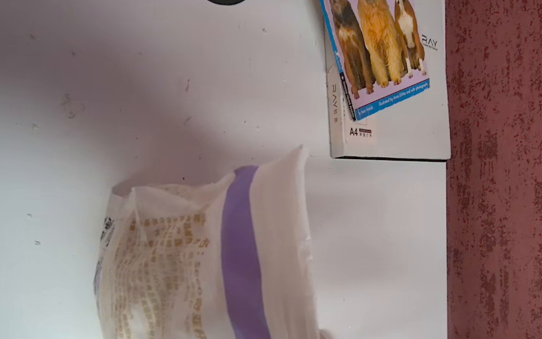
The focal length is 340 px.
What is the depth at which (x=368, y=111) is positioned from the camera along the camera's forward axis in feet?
1.23

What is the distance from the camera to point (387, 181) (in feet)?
1.36

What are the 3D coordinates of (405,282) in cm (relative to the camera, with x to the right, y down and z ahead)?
(18.0, 14.1, 41.9)

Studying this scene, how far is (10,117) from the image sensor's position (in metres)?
0.24

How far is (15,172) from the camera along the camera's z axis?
0.23 m

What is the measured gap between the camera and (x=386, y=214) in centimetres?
41.1

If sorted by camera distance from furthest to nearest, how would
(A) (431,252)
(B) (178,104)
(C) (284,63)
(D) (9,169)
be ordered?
1. (A) (431,252)
2. (C) (284,63)
3. (B) (178,104)
4. (D) (9,169)

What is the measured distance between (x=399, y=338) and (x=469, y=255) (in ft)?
0.68

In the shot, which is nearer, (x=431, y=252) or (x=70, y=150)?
(x=70, y=150)

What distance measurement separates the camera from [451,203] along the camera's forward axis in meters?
0.55

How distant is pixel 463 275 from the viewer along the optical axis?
516mm

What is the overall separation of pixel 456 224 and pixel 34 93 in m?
0.57

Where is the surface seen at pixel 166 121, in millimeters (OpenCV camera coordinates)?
(-81, -34, 286)

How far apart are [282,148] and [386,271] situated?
203mm

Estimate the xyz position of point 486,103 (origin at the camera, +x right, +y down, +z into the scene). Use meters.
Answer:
(0.347, -0.098, 0.516)

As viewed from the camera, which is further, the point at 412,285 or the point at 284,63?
the point at 412,285

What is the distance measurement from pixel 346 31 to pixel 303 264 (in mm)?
330

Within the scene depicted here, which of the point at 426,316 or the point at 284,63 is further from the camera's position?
the point at 426,316

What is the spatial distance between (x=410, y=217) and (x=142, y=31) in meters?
0.36

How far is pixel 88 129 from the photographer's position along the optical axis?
25.8cm

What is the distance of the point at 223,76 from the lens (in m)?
0.32

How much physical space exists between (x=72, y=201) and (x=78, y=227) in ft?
0.06

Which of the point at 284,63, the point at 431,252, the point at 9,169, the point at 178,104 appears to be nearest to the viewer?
the point at 9,169
